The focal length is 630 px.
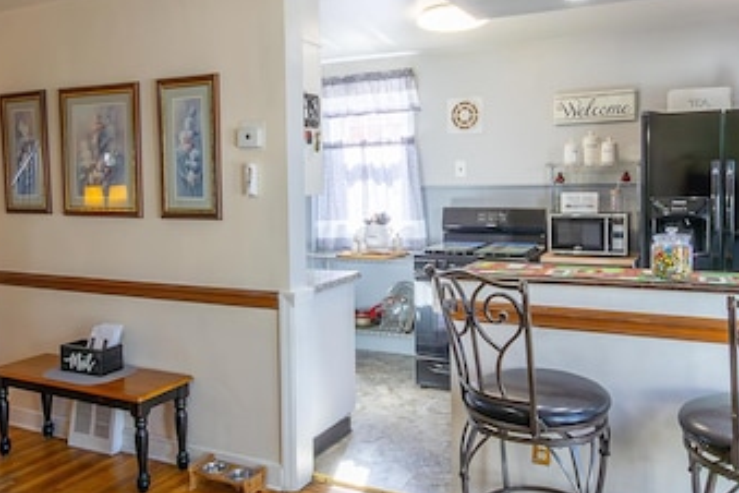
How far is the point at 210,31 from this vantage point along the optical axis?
2970mm

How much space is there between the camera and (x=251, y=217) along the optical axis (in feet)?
9.74

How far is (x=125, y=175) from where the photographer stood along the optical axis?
10.8 feet

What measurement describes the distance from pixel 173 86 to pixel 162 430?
67.9 inches

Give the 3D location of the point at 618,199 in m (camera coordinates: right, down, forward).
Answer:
(1.78, -0.34, 4.44)

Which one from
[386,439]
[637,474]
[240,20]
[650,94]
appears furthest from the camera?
[650,94]

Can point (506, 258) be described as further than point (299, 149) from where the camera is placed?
Yes

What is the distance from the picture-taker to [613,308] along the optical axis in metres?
2.23

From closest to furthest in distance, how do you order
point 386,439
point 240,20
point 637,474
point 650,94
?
point 637,474 < point 240,20 < point 386,439 < point 650,94

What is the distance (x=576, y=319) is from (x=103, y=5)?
279cm

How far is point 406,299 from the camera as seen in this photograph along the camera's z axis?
16.5 ft

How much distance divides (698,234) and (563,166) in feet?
3.92

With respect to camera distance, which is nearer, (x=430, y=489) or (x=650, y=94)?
(x=430, y=489)

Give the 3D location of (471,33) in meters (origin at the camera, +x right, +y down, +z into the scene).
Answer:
(0.72, -1.49, 4.33)

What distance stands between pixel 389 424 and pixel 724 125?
256 centimetres

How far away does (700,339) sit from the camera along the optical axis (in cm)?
211

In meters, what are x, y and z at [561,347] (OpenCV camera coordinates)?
(0.71, 0.37, 2.34)

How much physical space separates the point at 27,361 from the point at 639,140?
3953 millimetres

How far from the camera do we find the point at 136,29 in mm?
3178

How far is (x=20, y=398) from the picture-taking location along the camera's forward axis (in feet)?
12.4

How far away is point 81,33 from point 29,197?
993 mm

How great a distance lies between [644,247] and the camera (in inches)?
156

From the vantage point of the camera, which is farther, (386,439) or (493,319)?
(386,439)
